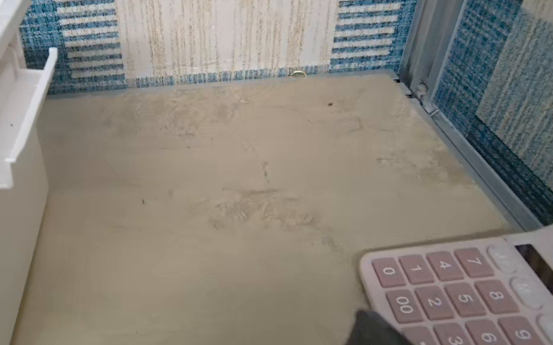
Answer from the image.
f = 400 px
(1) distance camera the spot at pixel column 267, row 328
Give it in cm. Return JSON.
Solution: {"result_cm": 28.2}
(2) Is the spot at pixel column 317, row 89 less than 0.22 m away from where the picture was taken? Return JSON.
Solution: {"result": false}
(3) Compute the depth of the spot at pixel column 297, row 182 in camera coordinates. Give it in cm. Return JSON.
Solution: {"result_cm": 37.2}
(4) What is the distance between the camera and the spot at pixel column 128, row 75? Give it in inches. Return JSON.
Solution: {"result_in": 18.6}
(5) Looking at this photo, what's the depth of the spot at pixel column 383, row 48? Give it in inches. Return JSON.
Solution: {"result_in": 20.9}
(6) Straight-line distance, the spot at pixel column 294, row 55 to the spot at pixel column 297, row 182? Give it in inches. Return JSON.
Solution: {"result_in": 7.7}
